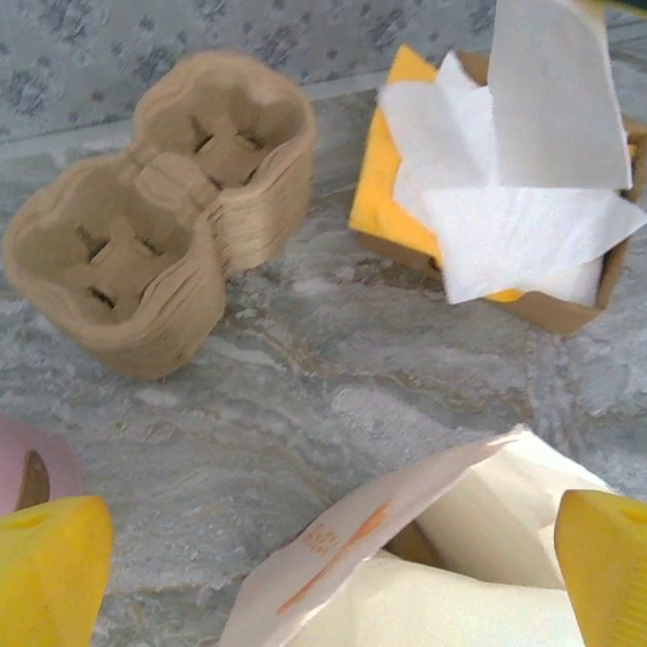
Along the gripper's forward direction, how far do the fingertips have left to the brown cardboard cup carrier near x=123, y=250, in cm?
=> roughly 26.5 centimetres
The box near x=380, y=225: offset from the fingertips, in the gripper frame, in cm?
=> right by 3.8 centimetres, down by 3.4 centimetres and forward by 32.6 centimetres
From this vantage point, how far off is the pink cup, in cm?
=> roughly 28.7 centimetres
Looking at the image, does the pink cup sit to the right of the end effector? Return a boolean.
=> false
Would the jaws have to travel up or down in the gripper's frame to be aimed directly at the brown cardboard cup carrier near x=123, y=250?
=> down
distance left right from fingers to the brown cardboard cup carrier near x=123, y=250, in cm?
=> left by 13.6 centimetres
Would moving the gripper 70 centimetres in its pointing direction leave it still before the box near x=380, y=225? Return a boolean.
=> false
